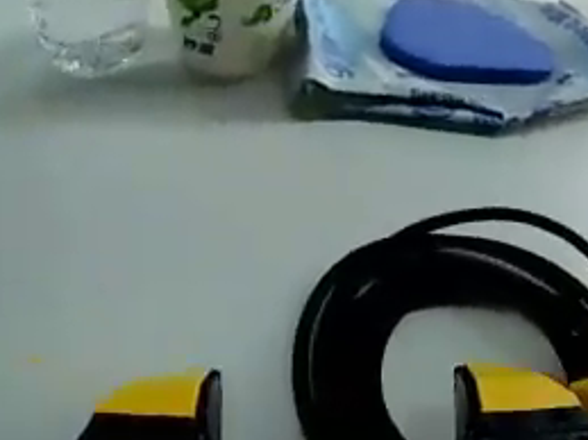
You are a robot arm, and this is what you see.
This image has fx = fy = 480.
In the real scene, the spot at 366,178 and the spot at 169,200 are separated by 8 cm, point to point.
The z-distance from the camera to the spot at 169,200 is 17 cm.
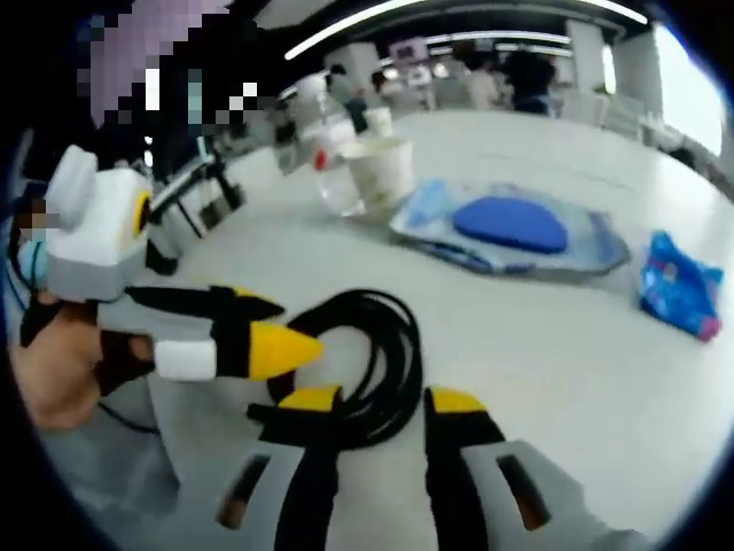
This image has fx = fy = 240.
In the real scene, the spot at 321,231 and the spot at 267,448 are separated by 25 cm, point to point.
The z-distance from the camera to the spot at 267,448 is 6 cm.
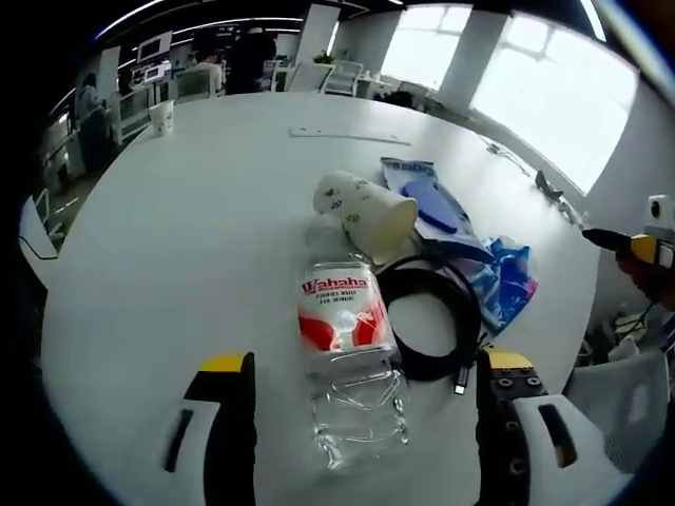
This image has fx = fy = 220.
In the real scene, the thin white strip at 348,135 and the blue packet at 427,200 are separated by 26 cm, point to point.
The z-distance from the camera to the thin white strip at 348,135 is 43 cm.
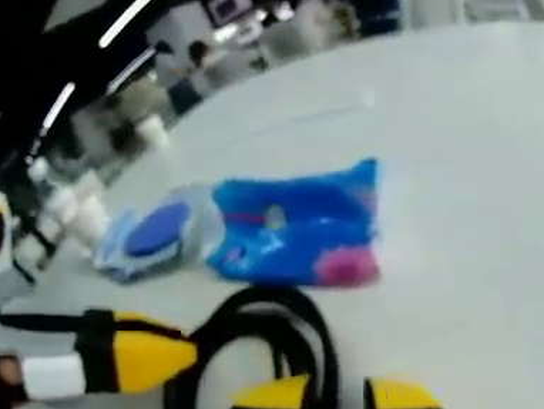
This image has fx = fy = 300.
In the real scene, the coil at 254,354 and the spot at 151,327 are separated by 7 cm, point to point.
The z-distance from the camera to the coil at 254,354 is 15 cm.
